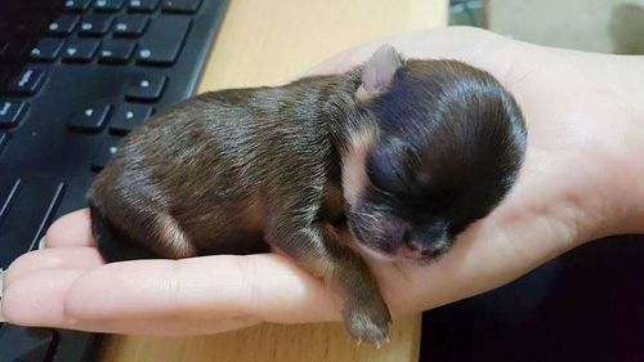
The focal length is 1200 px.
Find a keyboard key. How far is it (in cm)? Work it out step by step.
Pixel: (162, 40)
Edges: (142, 63), (184, 18)
Apparent size = √((184 − 142)² + (63 − 18)²) = 62 px
Real size ≈ 2.3 cm
Depth = focal length × real size / apparent size = 1200 × 2.3 / 62 = 44.5 cm
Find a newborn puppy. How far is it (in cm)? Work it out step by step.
Pixel: (316, 174)
Edges: (92, 205), (524, 143)
Apparent size = √((524 − 92)² + (205 − 143)²) = 436 px
Real size ≈ 13.6 cm
Depth = focal length × real size / apparent size = 1200 × 13.6 / 436 = 37.4 cm
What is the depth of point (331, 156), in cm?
37.5
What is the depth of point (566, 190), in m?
0.38
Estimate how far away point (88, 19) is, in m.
0.46
